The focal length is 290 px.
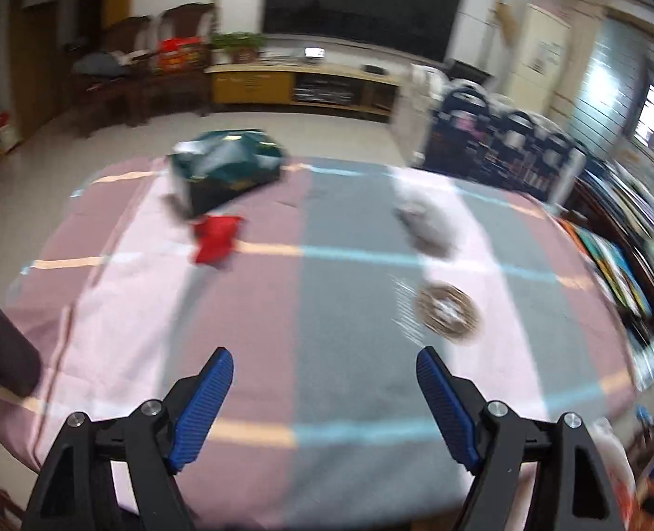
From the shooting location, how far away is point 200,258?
27.8cm

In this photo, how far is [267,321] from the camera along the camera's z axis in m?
0.26

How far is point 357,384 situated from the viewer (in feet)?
0.76

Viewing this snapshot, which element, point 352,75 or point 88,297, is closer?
point 88,297

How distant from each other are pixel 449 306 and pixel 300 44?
8.347 ft

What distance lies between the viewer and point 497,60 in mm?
1925

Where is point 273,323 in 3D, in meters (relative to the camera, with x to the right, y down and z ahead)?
(-0.050, 0.055, 0.263)

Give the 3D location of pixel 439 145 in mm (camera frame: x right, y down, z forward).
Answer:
(631, -677, 1427)

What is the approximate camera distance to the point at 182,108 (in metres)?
2.03

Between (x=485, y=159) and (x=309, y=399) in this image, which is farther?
(x=485, y=159)

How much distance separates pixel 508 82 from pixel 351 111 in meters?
1.54

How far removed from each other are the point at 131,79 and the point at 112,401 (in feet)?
8.30

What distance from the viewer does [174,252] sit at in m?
0.30

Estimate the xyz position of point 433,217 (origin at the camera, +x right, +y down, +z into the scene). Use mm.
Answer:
(135, -62, 341)

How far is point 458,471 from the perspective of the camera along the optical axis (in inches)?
7.02

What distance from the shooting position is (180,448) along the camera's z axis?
0.190 ft

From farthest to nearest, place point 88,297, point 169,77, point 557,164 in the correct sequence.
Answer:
1. point 169,77
2. point 557,164
3. point 88,297

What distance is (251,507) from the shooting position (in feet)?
0.48

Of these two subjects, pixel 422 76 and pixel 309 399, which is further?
pixel 422 76

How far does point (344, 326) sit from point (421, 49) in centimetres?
271.4

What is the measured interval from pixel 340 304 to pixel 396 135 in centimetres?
198.0

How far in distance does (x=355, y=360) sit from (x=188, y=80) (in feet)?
7.57

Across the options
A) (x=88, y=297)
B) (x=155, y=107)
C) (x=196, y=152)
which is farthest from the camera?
(x=155, y=107)
